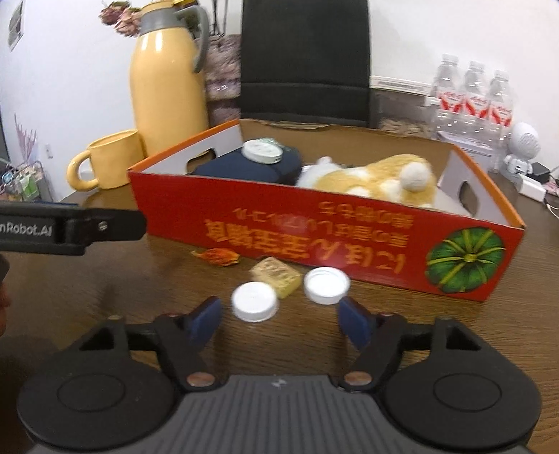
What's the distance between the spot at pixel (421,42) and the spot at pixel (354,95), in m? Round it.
0.22m.
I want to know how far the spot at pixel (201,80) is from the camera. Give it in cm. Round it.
41cm.
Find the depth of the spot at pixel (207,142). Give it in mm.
328mm.
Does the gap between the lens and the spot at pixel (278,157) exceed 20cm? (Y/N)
Y.
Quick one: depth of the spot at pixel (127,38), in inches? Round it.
24in.
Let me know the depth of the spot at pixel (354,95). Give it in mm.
418mm.
